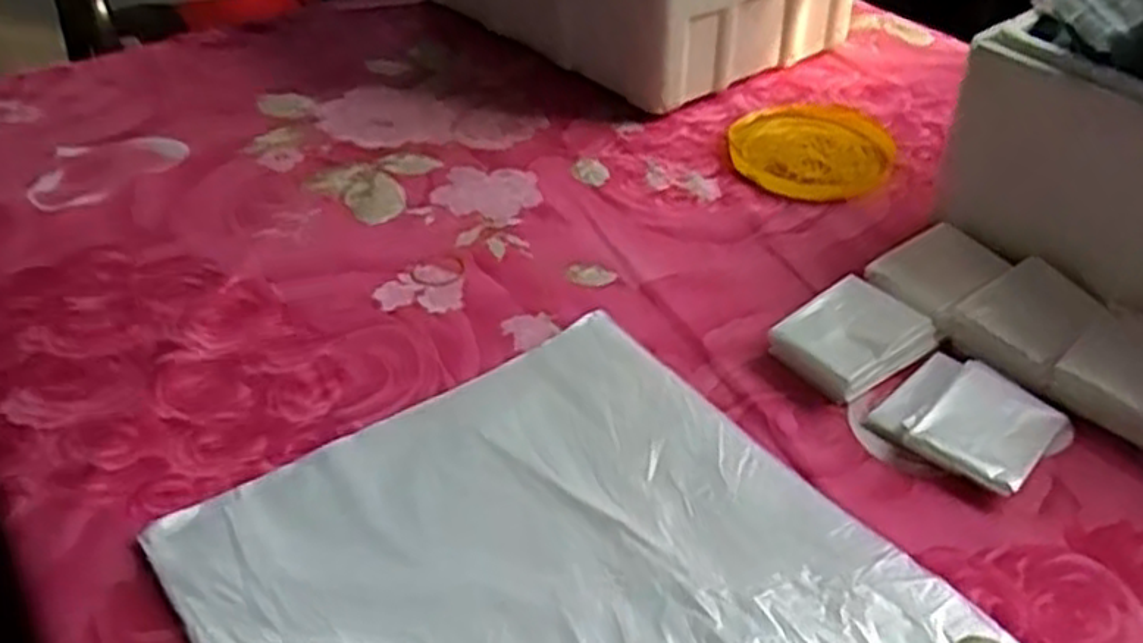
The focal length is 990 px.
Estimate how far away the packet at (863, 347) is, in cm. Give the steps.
Endpoints: (768, 333), (938, 343)
Real size ≈ 10.7 cm
Apparent size = sqrt((938 - 768)^2 + (343 - 333)^2) = 170 px
Depth = focal length * real size / apparent size = 990 * 10.7 / 170 = 62.3 cm
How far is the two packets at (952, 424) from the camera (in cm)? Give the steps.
Endpoints: (909, 376), (1055, 452)
Real size ≈ 9.6 cm
Apparent size = sqrt((1055 - 909)^2 + (452 - 376)^2) = 165 px
Depth = focal length * real size / apparent size = 990 * 9.6 / 165 = 57.6 cm
